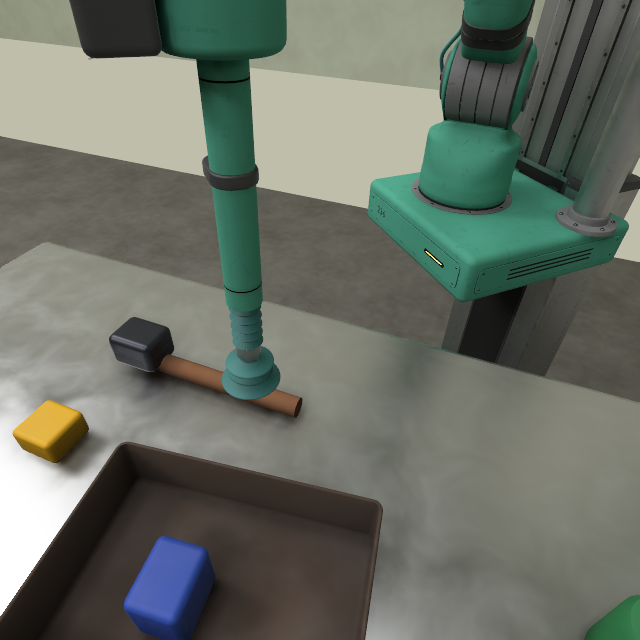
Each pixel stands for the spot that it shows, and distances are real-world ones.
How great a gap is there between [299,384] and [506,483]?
22.9 cm

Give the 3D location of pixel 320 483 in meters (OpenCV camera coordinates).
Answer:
(0.000, 0.150, 0.414)

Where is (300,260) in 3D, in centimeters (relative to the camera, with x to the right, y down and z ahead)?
(-10.1, -30.9, 234.6)

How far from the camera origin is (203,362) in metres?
0.528

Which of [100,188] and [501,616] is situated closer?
[501,616]

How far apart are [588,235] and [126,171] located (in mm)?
3181

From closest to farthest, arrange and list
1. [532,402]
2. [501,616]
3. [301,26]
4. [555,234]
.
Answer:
[501,616] < [532,402] < [555,234] < [301,26]

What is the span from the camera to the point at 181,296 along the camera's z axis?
2.046ft

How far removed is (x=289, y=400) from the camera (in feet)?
1.510

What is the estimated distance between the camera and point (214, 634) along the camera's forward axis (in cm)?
31.7

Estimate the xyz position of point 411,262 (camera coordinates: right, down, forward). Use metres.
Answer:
(0.478, -0.300, 2.357)

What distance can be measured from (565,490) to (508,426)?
0.077 m

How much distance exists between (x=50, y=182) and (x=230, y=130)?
3.447 metres

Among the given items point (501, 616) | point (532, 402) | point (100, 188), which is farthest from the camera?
point (100, 188)

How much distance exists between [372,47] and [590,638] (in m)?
5.876

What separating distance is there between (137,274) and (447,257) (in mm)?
458

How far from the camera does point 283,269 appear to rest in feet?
7.474

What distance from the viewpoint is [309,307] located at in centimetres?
204.8

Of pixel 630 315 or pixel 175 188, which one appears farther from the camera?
pixel 175 188

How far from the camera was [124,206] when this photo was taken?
2.762 m

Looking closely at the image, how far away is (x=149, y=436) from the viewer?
0.448m

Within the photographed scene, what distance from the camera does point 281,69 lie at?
566.5cm
